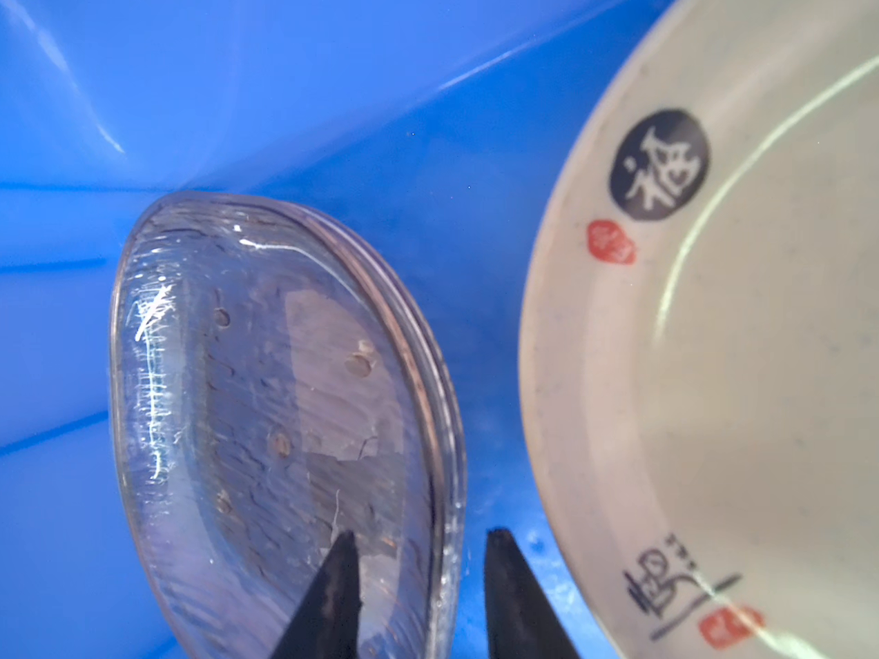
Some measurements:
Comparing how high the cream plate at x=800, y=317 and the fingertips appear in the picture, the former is higher.
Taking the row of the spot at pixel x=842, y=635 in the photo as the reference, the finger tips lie above it.
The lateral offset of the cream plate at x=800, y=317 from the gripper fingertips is 6 cm to the right.
